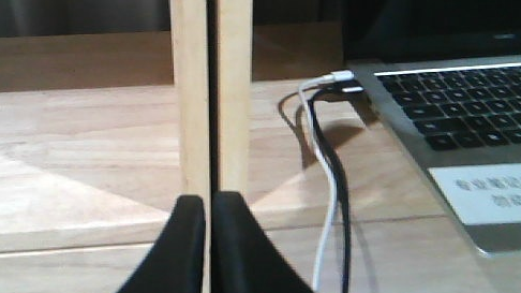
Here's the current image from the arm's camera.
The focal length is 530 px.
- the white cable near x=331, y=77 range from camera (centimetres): 46.2
